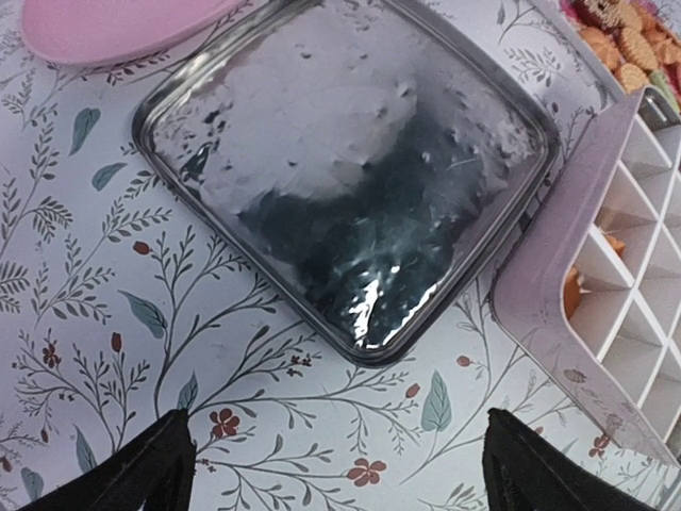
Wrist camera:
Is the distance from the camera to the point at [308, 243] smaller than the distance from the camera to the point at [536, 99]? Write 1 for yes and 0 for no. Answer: 1
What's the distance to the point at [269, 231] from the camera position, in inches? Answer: around 6.7 in
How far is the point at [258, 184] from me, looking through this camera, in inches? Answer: around 6.8 in
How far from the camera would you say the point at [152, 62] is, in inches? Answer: around 7.0 in
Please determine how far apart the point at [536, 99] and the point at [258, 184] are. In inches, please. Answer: around 7.3 in
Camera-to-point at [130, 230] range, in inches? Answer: around 6.5 in
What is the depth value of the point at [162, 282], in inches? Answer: around 6.5 in
